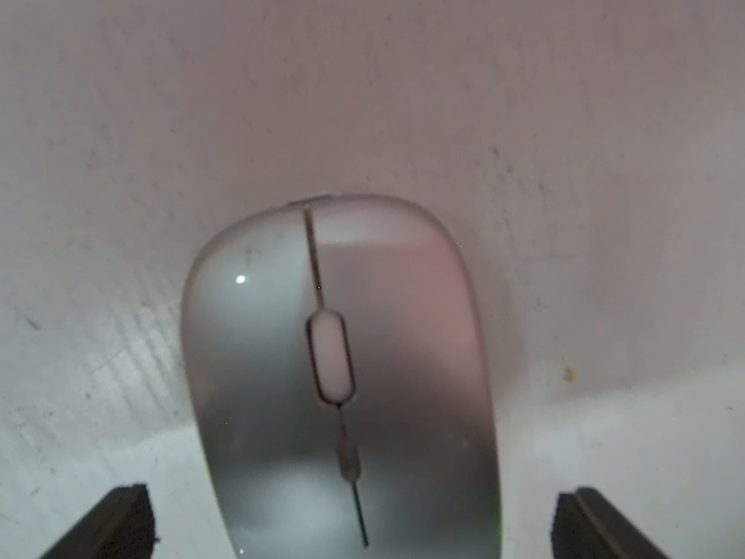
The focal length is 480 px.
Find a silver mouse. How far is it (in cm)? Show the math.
Position in the image: (331, 326)
Edges: (203, 446), (489, 391)
Apparent size = √((489 - 203)² + (446 - 391)²) = 291 px
Real size ≈ 5.7 cm
Depth = focal length × real size / apparent size = 480 × 5.7 / 291 = 9.4 cm
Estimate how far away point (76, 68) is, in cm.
8.7
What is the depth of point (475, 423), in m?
0.098
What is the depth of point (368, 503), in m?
0.097
